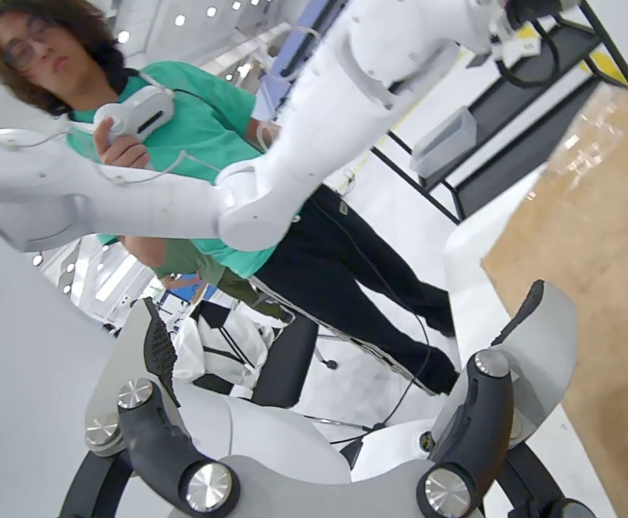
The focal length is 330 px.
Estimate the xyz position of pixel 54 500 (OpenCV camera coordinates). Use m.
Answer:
(-0.201, 0.186, 0.246)

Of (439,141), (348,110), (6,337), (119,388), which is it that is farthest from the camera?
(439,141)

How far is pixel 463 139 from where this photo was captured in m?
1.141

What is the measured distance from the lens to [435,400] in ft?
3.179

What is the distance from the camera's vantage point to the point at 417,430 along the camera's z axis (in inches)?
29.01

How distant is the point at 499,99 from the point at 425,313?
2.814 feet

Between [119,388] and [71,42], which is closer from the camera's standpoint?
[119,388]

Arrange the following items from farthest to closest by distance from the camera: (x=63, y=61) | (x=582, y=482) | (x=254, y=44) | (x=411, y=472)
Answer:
(x=254, y=44) → (x=63, y=61) → (x=582, y=482) → (x=411, y=472)

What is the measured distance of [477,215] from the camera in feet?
1.600

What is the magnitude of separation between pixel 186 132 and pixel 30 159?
1.450ft

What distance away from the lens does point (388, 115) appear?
34.6 centimetres

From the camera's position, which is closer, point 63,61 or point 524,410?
point 524,410

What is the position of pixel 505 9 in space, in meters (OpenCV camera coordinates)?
(0.146, -0.194, 0.236)

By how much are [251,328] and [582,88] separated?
183.4cm

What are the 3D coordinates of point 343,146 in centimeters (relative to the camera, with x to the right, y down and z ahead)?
(2.8, -12.8, 38.1)

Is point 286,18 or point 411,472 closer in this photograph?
point 411,472

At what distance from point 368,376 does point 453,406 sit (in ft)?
4.750

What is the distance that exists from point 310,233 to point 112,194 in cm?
49.0

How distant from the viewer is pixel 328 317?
872mm

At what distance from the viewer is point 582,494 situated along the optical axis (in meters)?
0.210

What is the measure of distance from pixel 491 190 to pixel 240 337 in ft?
4.461

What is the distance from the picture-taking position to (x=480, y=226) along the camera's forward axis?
46.7 cm

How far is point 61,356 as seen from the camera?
28.8 centimetres
